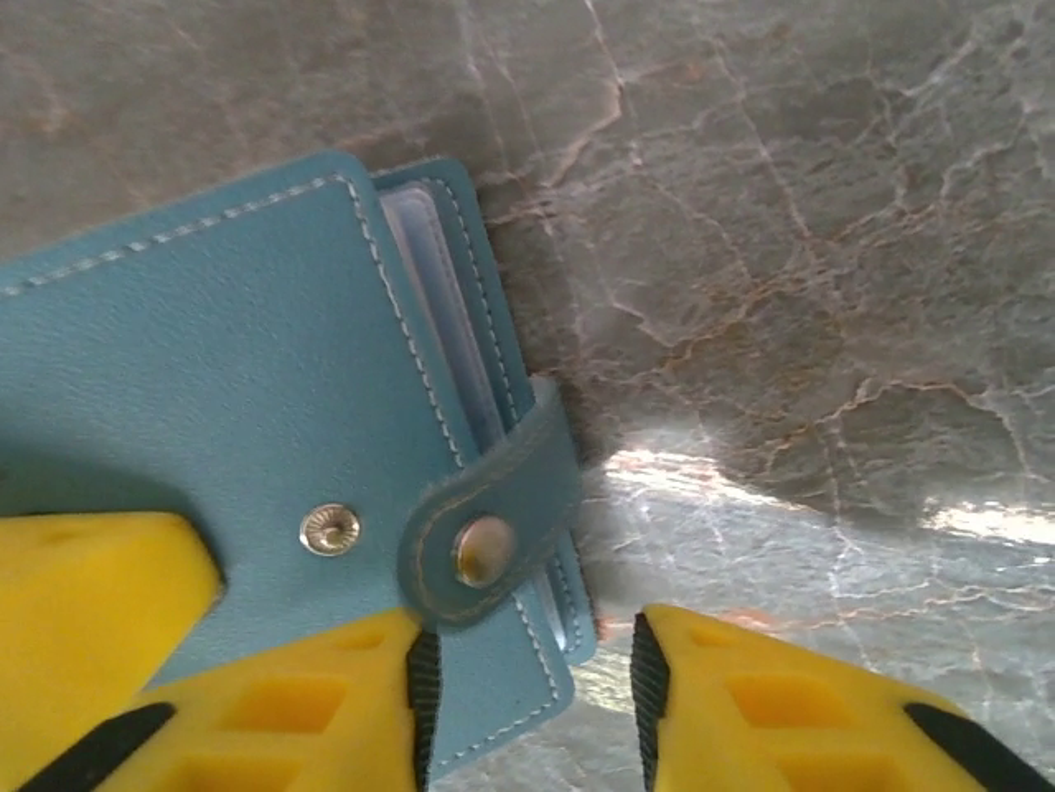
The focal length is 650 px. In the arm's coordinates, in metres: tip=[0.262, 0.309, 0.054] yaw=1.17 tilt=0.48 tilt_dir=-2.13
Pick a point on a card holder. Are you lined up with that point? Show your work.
Card holder: pixel (276, 345)
Where the gripper would land: (623, 512)
Gap right in the image ≈ -0.037 m
Gap up in the image ≈ 0.041 m
Image right, in the arm's axes = (cos(yaw), sin(yaw)) = (cos(1.17), sin(1.17)) = (0.390, 0.921)
Image up, in the arm's axes = (-sin(yaw), cos(yaw)) = (-0.921, 0.390)
Move = gap right * image right + gap up * image up = -0.037 * (0.390, 0.921) + 0.041 * (-0.921, 0.390) = (-0.052, -0.018) m
Target = tip + move = (0.262, 0.309) + (-0.052, -0.018) = (0.210, 0.291) m
Length of the move = sqrt((-0.052)^2 + (-0.018)^2) = 0.055 m
Lined up (within 0.02 m)? 0.055 >= 0.02, so no
